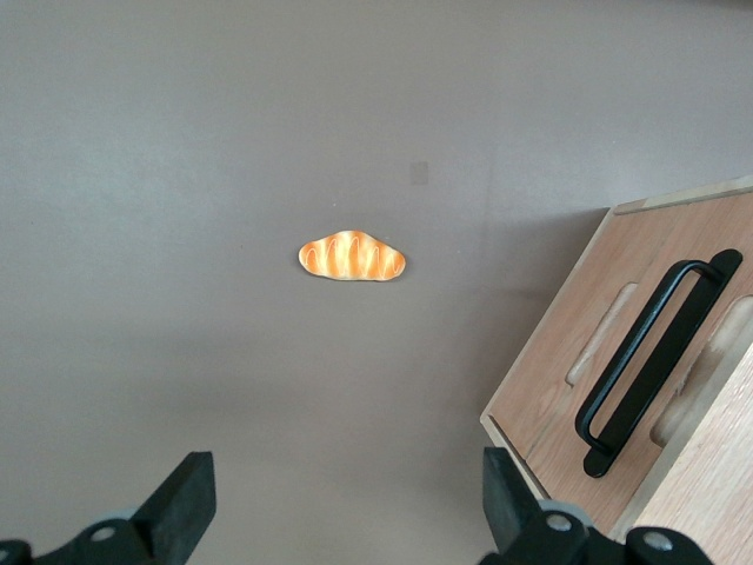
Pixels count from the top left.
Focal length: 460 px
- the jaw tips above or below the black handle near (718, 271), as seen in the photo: Below.
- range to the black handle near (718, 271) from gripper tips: 33.5 centimetres.
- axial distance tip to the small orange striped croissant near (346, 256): 41.0 centimetres.
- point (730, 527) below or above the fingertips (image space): Below.
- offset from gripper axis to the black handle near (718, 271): Right 27.3 centimetres, up 3.5 centimetres.
